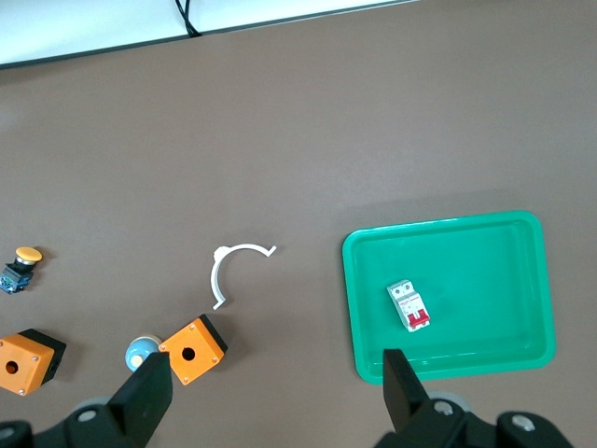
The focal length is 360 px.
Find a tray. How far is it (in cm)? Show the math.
Position in the image: (476, 268)
Edge pixels: (349, 310), (548, 286)
Apparent size = sqrt((548 - 349)^2 + (310 - 286)^2) = 200 px
True size: about 33.0 cm
Distance = focal length * true size / apparent size = 360 * 33.0 / 200 = 59.4 cm
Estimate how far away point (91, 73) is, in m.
0.646
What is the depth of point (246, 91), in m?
0.634
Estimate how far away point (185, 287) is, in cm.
64.2
